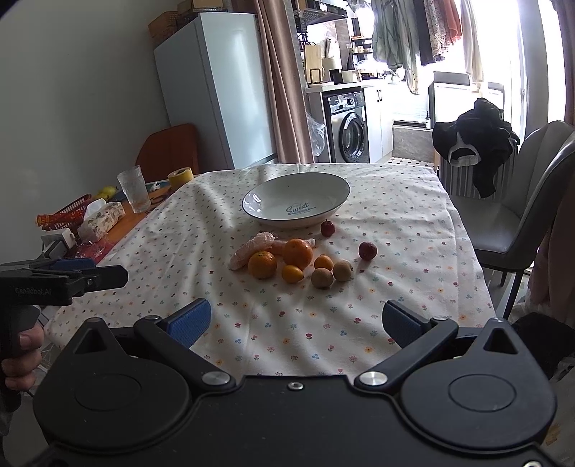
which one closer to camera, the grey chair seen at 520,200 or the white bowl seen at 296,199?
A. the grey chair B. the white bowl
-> B. the white bowl
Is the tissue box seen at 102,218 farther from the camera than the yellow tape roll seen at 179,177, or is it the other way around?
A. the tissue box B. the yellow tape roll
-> B. the yellow tape roll
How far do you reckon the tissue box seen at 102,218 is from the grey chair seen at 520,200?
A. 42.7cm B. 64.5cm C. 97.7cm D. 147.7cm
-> D. 147.7cm
